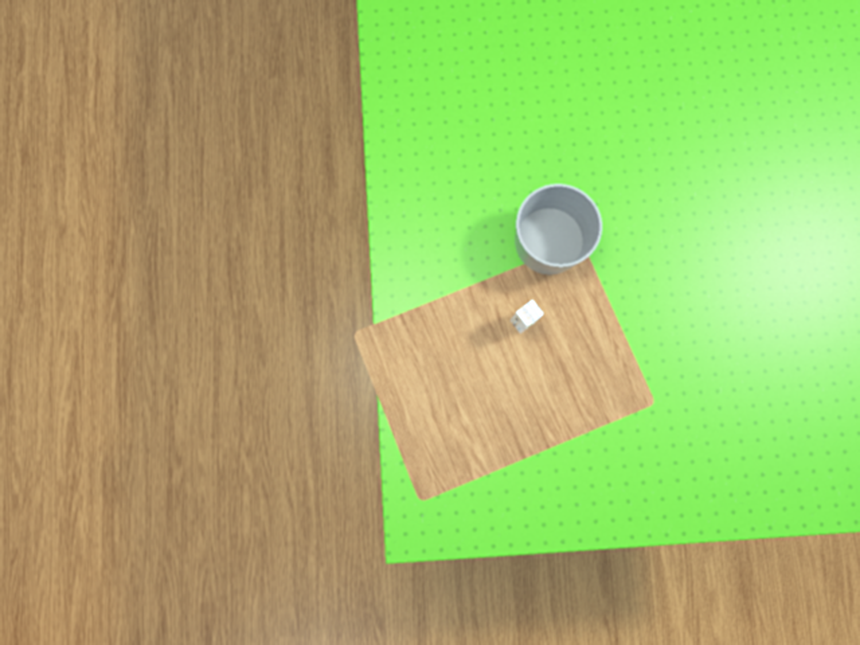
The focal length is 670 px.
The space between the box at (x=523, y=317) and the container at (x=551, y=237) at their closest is 5.4 centimeters.
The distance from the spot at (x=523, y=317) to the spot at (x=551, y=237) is 16.5 centimeters.
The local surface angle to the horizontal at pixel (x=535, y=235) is 0°.
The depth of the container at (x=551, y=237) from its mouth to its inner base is 7.8 centimeters.
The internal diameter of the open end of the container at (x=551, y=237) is 11.6 centimeters.
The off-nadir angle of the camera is 9°.
